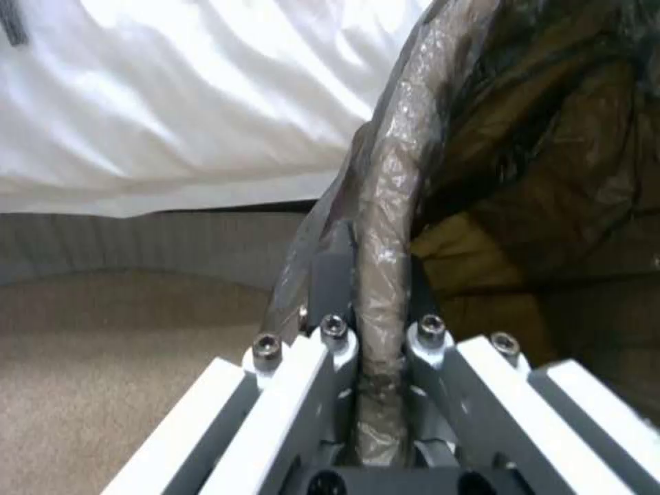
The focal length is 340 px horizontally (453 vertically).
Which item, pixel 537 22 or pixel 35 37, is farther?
pixel 35 37

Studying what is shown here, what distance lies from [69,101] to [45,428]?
375 millimetres

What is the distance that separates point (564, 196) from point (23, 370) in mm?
741

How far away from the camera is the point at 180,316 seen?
63.0cm

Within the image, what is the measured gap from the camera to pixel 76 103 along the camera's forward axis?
35.9 cm

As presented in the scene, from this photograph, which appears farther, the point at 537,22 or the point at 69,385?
the point at 69,385

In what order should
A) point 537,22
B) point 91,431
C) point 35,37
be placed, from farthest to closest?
1. point 91,431
2. point 35,37
3. point 537,22

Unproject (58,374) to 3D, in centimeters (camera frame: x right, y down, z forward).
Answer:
(-44.2, 15.2, 53.9)

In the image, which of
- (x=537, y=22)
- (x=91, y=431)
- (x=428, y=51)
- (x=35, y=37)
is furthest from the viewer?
(x=91, y=431)

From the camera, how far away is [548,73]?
0.163 metres

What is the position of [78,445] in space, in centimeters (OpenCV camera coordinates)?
(-36.9, 21.4, 48.5)

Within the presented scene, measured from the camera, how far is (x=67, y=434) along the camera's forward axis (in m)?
0.491

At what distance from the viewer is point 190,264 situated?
65.6cm

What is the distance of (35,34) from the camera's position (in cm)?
32.8

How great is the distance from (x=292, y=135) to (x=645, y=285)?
33.5cm

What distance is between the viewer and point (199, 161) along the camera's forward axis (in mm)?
406

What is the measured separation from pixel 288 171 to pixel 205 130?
0.105 m

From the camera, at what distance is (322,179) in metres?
0.447

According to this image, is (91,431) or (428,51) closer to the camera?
(428,51)

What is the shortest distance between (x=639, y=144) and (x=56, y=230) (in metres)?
0.778

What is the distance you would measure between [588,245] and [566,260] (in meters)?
0.015

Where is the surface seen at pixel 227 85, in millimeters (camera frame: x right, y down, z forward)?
(-113, -138, 372)

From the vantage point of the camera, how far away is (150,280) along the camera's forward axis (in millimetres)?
667
